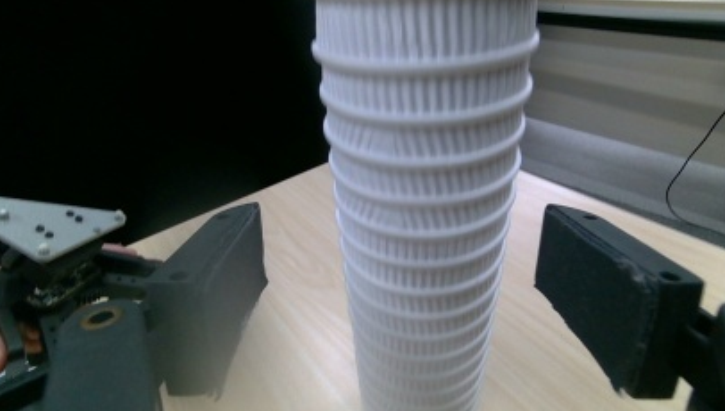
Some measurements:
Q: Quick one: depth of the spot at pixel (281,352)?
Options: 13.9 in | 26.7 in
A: 13.9 in
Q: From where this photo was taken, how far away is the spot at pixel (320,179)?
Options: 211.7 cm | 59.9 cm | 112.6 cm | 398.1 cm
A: 59.9 cm
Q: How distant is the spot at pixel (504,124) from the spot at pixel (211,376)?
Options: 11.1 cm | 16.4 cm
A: 11.1 cm
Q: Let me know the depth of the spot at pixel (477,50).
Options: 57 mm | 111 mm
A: 111 mm
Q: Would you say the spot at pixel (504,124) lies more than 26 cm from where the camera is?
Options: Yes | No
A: No
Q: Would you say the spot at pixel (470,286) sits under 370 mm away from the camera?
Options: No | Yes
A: Yes
